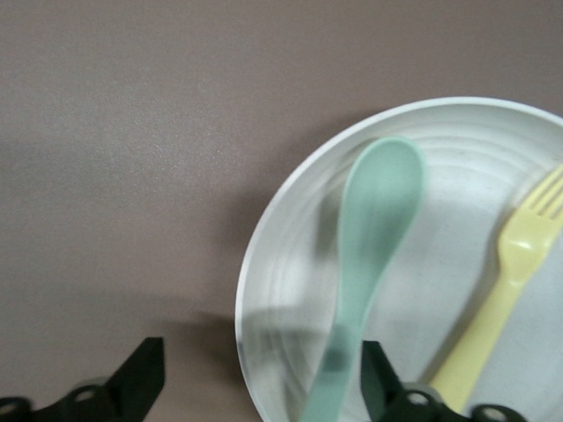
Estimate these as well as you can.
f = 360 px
end effector to the fork axial: 19 millimeters
end effector to the speckled off-white round plate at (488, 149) axial: 21 millimeters
end effector to the grey-green spoon axial: 12 millimeters
lateral correction for the speckled off-white round plate: right
